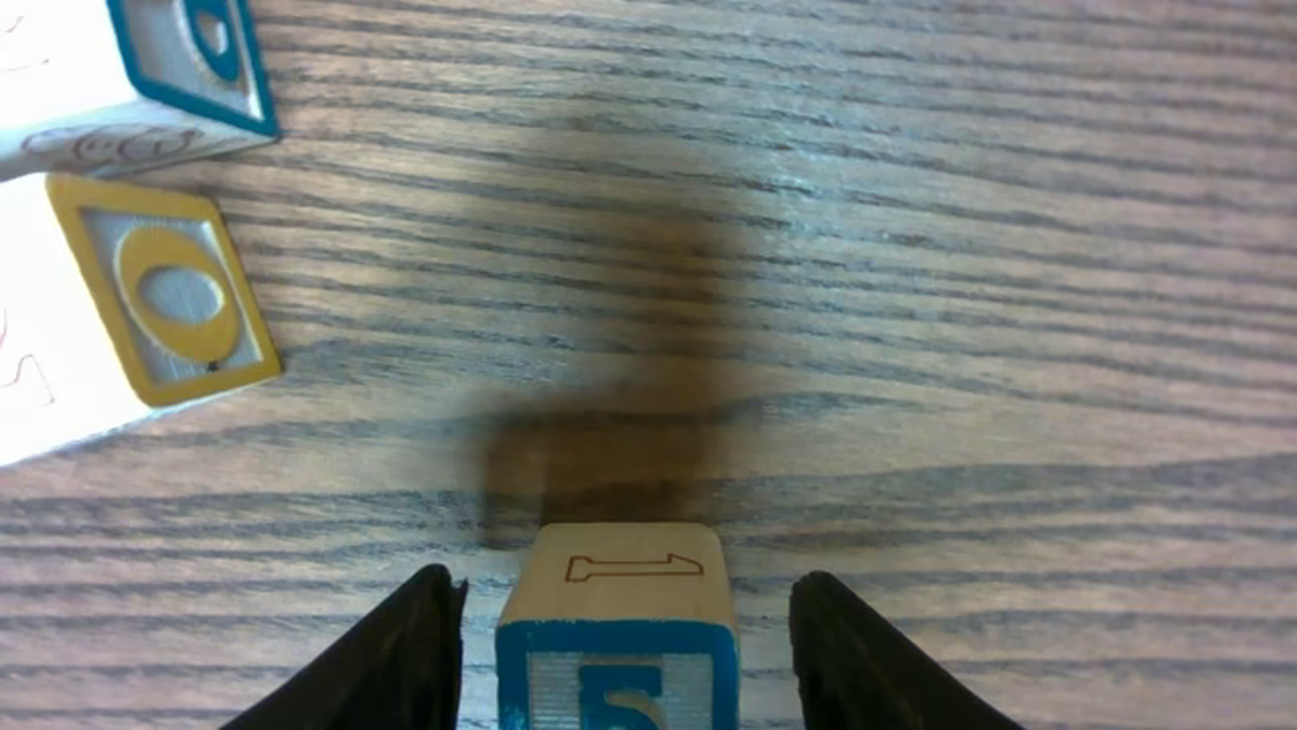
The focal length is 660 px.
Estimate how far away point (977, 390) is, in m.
0.105
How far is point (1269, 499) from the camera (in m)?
0.106
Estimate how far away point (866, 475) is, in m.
0.107
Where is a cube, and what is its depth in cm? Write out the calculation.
Pixel: (132, 327)
Endpoints: (60, 175), (141, 418)
Apparent span = √((141 − 60)² + (418 − 175)²) = 256 px
Physical span ≈ 3.0 cm
Depth = focal length × physical span / apparent span = 660 × 3.0 / 256 = 7.7 cm
